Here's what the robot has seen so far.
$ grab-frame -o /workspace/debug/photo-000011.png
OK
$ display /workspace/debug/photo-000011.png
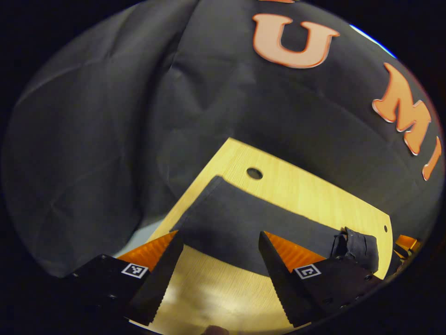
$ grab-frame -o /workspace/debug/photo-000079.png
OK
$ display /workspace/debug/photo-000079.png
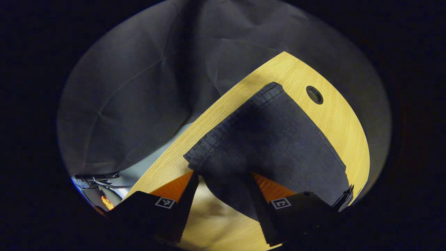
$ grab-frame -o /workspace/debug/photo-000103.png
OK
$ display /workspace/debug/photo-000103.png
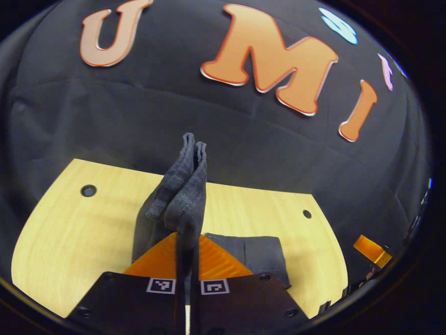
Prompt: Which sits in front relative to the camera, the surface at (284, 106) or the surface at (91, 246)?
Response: the surface at (91, 246)

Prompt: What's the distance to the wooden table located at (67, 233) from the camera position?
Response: 9.9 inches

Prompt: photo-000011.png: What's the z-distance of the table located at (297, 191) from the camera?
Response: 16.4 inches

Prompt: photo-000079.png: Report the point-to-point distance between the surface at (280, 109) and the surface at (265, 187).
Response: 4.9 inches

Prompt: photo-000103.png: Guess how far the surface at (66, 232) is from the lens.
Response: 9.8 inches

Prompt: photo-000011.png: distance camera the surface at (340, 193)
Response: 18.0 inches

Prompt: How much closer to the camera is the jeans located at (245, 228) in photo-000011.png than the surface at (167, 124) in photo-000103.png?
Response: 6.2 inches

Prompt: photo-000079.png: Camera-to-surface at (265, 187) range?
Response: 3.5 inches

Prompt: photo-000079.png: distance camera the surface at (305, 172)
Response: 5.0 inches

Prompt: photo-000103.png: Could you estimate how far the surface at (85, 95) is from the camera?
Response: 13.0 inches

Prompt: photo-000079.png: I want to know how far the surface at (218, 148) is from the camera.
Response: 5.7 inches

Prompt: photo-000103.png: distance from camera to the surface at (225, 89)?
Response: 14.9 inches

